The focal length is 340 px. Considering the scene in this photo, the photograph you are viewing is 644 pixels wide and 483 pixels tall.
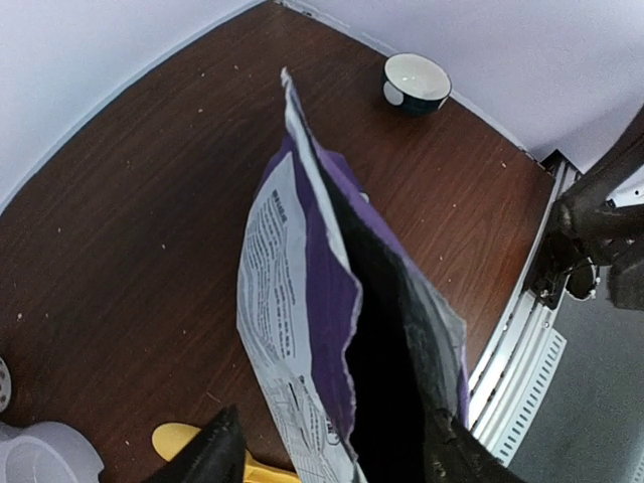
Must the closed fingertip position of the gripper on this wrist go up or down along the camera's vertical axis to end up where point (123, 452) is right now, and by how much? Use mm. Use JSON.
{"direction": "down", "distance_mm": 188}

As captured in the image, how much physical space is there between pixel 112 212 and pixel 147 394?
0.247 m

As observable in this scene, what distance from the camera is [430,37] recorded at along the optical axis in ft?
1.767

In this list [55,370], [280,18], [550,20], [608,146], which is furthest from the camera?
[280,18]

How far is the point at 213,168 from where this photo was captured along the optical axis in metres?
0.441

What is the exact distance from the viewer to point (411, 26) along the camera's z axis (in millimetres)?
543

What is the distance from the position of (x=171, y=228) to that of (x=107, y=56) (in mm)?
342

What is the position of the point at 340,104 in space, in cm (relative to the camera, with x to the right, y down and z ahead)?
(1.6, -23.6, 50.9)

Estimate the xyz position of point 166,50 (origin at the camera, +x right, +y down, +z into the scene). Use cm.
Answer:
(-31.2, -38.1, 51.5)

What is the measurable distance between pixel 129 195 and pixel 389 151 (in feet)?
1.261

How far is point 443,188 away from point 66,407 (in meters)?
0.605

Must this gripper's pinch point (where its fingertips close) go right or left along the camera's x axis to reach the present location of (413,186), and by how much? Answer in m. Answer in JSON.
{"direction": "right", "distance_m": 0.117}

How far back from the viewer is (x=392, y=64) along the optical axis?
47.8cm

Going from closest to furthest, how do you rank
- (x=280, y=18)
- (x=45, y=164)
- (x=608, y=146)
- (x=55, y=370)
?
(x=55, y=370)
(x=45, y=164)
(x=608, y=146)
(x=280, y=18)

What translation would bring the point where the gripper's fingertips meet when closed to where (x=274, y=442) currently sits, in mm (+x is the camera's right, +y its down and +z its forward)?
(-65, 163, 247)

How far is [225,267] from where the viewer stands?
0.399 metres

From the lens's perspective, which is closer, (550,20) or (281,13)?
(550,20)

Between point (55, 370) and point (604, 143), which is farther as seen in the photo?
point (604, 143)

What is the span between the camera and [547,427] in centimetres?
37.8

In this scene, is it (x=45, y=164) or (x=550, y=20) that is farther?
(x=45, y=164)

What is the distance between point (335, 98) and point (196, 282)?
355 mm

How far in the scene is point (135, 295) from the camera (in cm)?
37.1

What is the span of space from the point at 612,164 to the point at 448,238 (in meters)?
0.372

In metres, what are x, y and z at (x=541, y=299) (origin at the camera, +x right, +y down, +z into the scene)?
(0.314, 0.071, 0.435)

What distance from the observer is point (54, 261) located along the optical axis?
36.6 cm

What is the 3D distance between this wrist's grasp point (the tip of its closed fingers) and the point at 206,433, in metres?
0.038

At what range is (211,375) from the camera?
14.00 inches
